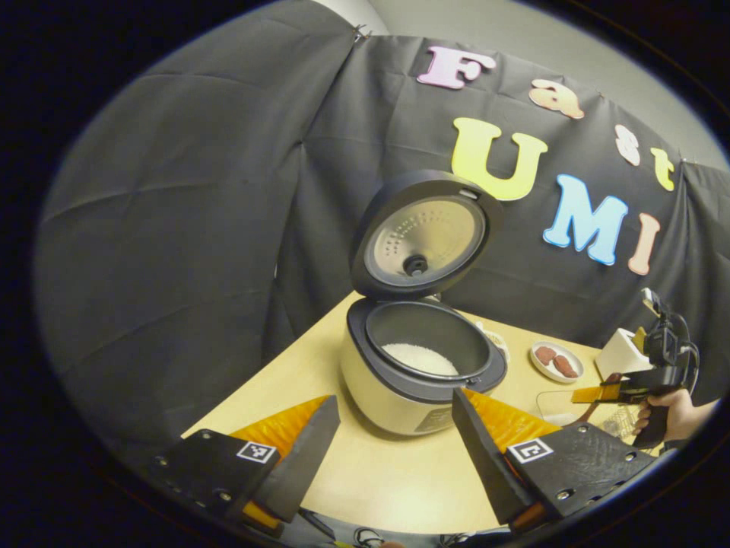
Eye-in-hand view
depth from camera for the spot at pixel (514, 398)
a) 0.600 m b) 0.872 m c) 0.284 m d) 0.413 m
d
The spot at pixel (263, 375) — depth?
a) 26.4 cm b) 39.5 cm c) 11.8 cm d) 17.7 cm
b
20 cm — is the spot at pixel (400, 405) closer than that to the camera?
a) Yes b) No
b
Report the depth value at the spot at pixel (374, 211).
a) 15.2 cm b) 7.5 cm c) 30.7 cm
c
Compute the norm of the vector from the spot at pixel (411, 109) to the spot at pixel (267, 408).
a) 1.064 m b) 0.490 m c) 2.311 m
a
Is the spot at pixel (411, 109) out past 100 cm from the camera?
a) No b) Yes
a
